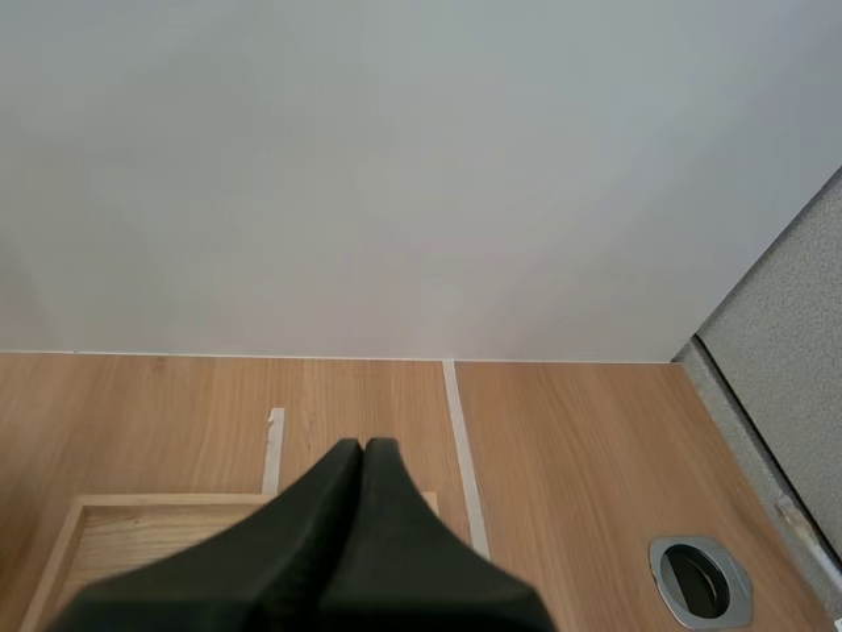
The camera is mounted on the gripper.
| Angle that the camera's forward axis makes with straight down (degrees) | 46° |
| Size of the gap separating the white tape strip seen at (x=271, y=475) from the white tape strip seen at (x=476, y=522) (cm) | 15.1 centimetres |
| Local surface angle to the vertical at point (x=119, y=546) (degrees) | 90° |
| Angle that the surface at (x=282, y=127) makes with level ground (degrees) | 86° |
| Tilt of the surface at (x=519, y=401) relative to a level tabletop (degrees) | 0° |
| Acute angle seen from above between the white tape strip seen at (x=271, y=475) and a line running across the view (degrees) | 84° |
